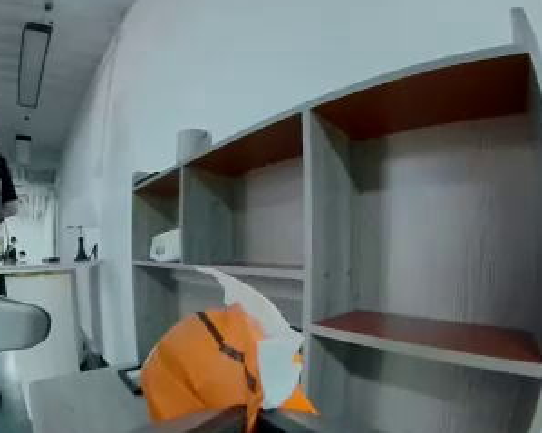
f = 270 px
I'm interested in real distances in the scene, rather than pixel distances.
The estimated distance from the spot at (113,165) to the spot at (450,256) is 1577 mm.
The camera sees the spot at (450,256) at a depth of 320 mm.
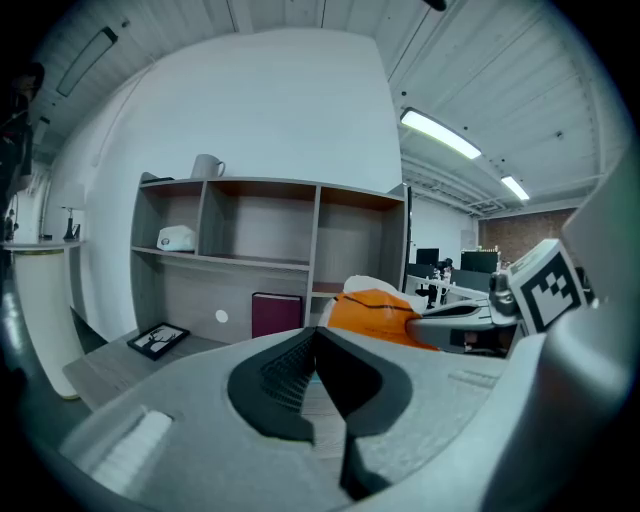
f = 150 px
The estimated distance from the spot at (273,270) to the spot at (440,271) is 3101 mm.
The camera sees the spot at (276,376) at a depth of 63 mm.
